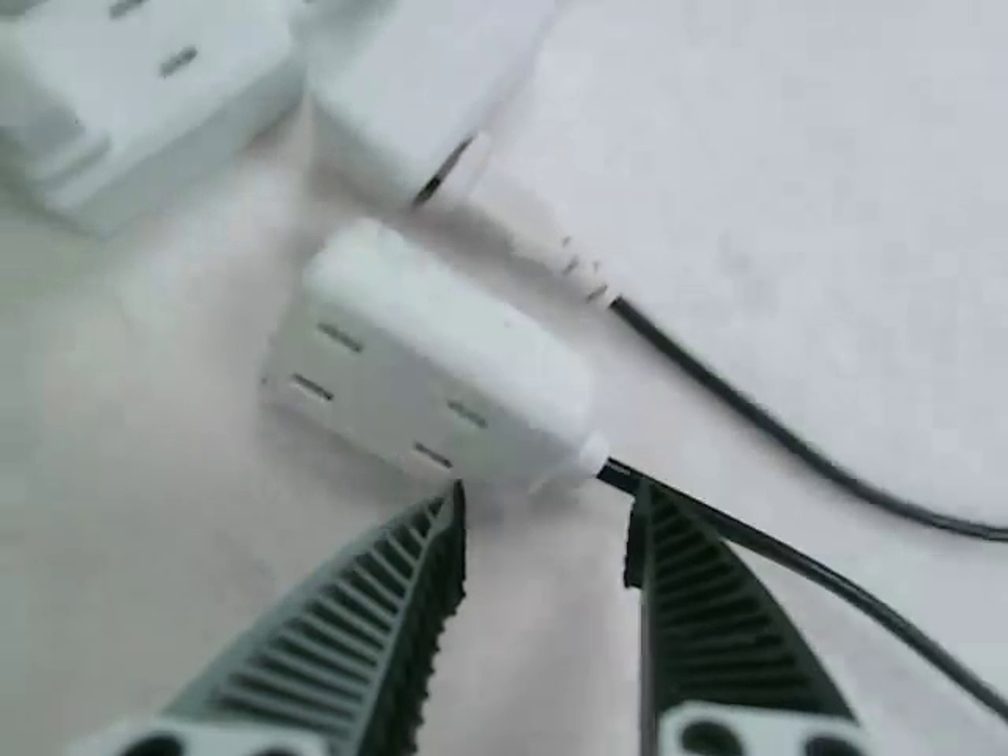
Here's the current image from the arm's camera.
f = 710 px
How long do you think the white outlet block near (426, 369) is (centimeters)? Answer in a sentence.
The maximum extent of the white outlet block near (426, 369) is roughly 5.5cm.
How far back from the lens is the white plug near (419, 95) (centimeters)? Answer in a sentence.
The distance between the lens and the white plug near (419, 95) is 10.3cm.
